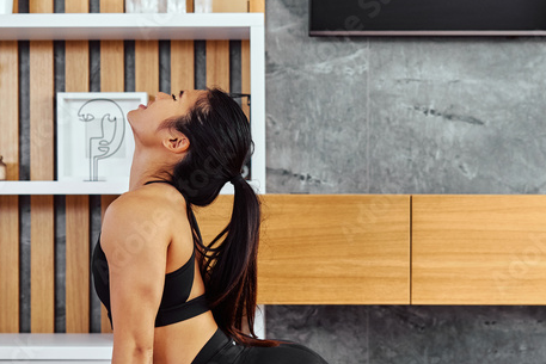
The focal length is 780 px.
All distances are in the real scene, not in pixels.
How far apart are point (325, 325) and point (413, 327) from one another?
1.08 feet

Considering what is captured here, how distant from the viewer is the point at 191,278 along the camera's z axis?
5.09 ft

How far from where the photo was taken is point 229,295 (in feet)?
5.34

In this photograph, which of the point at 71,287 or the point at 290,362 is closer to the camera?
the point at 290,362

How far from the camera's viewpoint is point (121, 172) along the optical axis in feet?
9.13

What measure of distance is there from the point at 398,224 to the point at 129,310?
1.25m

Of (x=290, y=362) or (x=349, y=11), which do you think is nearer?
(x=290, y=362)

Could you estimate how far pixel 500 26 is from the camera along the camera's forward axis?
9.45ft

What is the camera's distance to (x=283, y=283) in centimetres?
251

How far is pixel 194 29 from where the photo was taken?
8.78 feet

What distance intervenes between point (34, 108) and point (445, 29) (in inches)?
60.8

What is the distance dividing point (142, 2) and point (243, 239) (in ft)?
4.59

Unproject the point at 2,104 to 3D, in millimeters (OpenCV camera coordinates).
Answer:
(-1001, -287, 2904)

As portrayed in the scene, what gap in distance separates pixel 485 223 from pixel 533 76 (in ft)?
2.41

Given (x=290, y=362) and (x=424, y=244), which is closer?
(x=290, y=362)

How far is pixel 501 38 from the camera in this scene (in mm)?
2928

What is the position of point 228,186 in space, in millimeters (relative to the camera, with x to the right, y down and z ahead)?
(-148, 17, 2619)

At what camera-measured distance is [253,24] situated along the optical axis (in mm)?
2613

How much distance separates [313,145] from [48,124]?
3.25ft

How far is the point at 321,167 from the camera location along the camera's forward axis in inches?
115

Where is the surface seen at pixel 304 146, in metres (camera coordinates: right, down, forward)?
(0.12, -0.13, 2.93)
